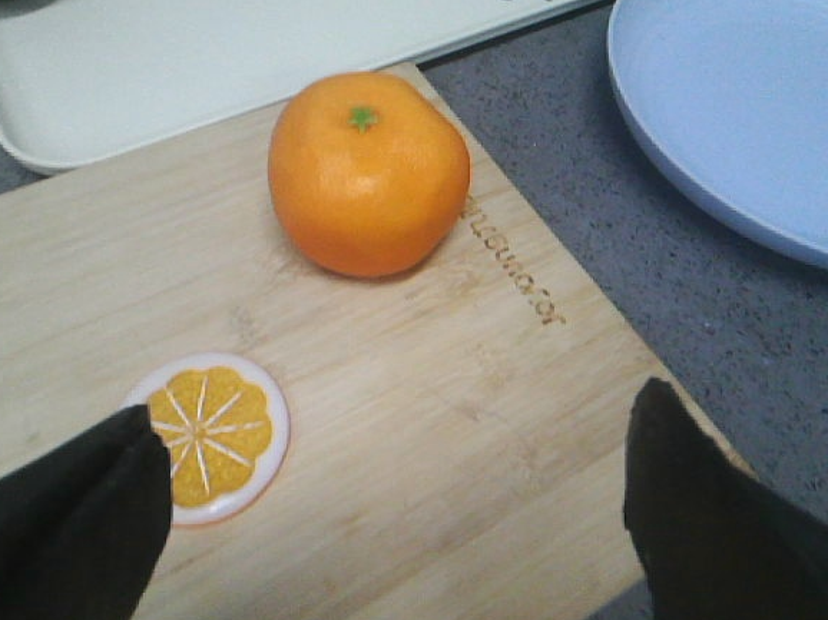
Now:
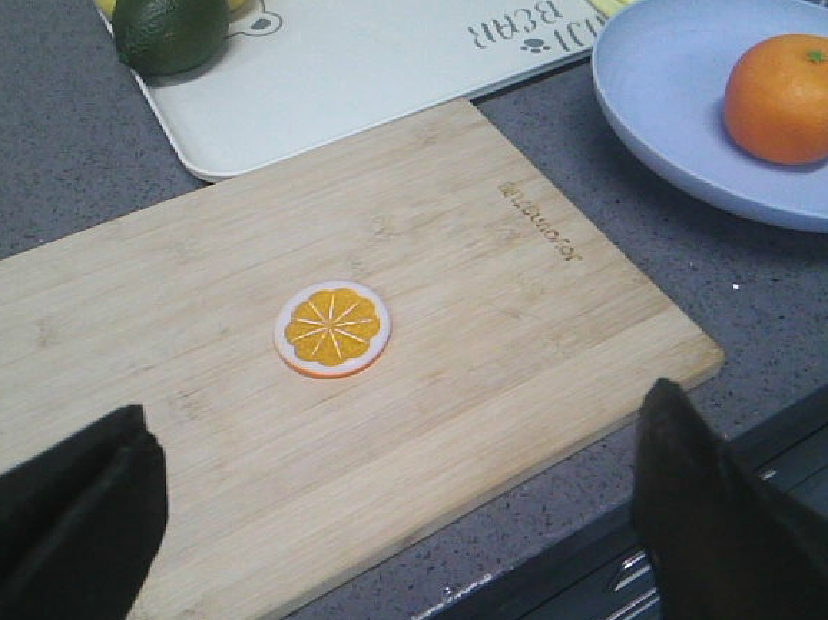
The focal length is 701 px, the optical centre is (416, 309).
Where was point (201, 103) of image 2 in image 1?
[38, 47]
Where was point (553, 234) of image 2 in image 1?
[527, 280]
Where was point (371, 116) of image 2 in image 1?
[281, 80]
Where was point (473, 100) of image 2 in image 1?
[421, 65]
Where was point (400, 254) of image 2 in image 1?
[310, 307]
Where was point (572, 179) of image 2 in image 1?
[552, 190]
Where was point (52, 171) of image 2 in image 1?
out of view
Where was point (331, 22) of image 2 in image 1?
out of view
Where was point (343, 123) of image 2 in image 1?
[240, 89]
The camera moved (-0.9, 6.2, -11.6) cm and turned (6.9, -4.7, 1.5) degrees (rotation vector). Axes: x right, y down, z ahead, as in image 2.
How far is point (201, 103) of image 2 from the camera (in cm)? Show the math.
Match in image 1: (38, 47)
Lens distortion: small
Corrected for the turn = (38, 47) rotated by (-6.9, 4.7, -1.5) degrees = (116, 156)
Shift in x = 116 − 201 = -85 px
Pixels from centre = 116 − 416 = -300 px
Depth = (focal length × move right − pixels from centre × move ahead) ÷ shift = (701 × (-0.9) − (-300) × (-11.6)) ÷ (-85) = (-630.9 − 3480) ÷ (-85) = -4110.9 ÷ (-85) = 48.4 cm
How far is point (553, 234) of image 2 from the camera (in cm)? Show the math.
Match in image 1: (527, 280)
Lens distortion: small
Corrected for the turn = (527, 280) rotated by (-6.9, 4.7, -1.5) degrees = (588, 361)
Shift in y = 361 − 234 = 127 px
Pixels from centre = 361 − 309 = 52 px
Depth = (focal length × move down − pixels from centre × move ahead) ÷ shift = (701 × 6.2 − 52 × (-11.6)) ÷ 127 = (4346.2 − (-603.2)) ÷ 127 = 4949.4 ÷ 127 = 39.0 cm
